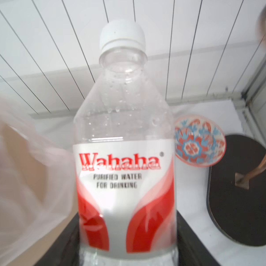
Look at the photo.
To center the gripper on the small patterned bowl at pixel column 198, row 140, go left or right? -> right
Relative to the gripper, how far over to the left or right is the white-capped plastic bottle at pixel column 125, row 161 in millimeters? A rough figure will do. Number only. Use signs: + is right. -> -2
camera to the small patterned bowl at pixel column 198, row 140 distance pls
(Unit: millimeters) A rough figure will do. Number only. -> 393
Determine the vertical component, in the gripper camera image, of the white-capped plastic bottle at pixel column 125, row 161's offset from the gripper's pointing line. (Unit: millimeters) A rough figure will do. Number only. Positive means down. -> -49
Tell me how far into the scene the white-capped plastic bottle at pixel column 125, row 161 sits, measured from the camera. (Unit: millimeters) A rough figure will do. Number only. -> 64
